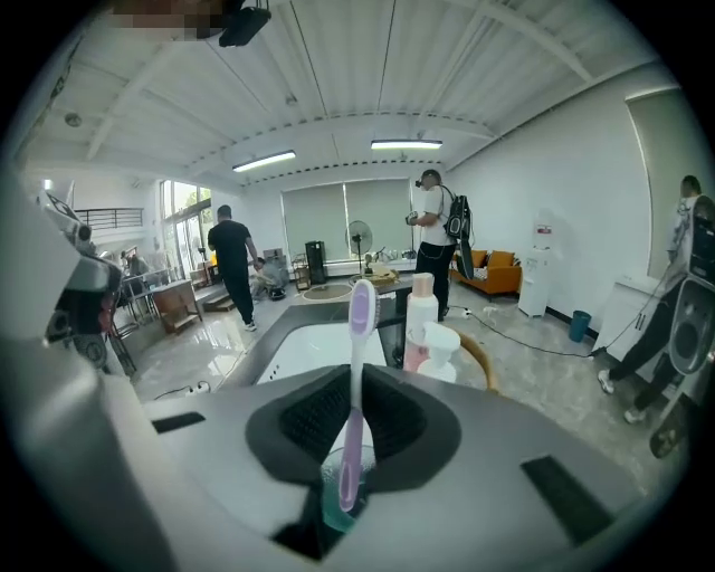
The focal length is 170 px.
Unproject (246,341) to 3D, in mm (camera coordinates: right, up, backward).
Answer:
(-1356, -718, -1793)

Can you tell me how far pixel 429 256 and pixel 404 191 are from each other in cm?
315.8

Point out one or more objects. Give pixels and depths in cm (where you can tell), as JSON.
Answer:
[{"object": "pink bottle", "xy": [420, 315], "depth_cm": 23.2}, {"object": "white pump bottle", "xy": [441, 349], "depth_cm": 16.1}, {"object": "teal cup", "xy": [339, 496]}]

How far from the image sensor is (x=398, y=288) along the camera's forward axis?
319 mm

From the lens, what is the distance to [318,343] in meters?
0.526

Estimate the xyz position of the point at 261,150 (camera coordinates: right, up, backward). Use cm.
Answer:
(-163.4, 229.0, -222.7)

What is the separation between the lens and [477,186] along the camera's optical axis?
274.9cm

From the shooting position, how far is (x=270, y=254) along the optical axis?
430.4cm

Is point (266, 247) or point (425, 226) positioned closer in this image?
point (425, 226)

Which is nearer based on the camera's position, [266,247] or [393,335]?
[393,335]

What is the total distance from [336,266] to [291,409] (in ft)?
14.595

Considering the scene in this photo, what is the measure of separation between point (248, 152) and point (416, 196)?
12.683ft

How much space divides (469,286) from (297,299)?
333.6 cm

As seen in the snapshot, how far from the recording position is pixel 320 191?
402.1 centimetres

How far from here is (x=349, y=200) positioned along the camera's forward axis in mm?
4093

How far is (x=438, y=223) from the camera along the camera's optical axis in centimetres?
156.5

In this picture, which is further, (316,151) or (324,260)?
(324,260)

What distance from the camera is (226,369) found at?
130.5 cm
